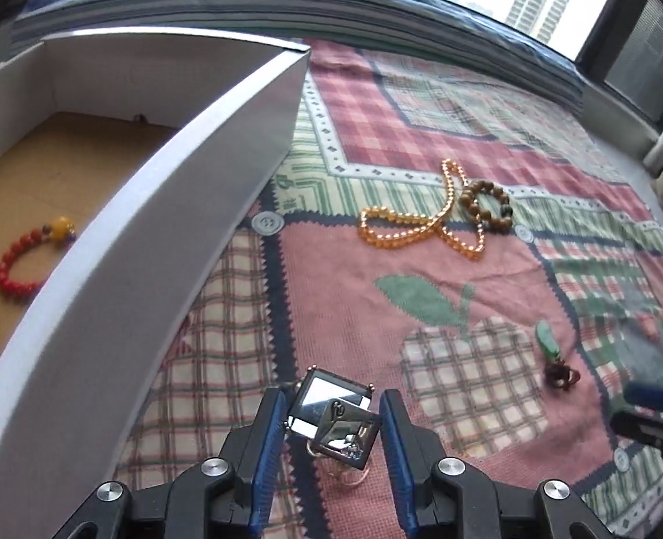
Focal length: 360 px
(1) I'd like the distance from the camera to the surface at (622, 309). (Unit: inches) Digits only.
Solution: 11.5
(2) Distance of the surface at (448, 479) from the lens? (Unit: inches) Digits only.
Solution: 2.6
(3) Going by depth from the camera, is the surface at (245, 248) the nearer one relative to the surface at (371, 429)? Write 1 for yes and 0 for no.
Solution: 0
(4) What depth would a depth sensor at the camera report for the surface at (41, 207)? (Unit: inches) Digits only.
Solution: 8.6
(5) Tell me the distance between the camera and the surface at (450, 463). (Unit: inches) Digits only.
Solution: 2.8
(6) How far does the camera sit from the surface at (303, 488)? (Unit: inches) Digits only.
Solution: 5.9
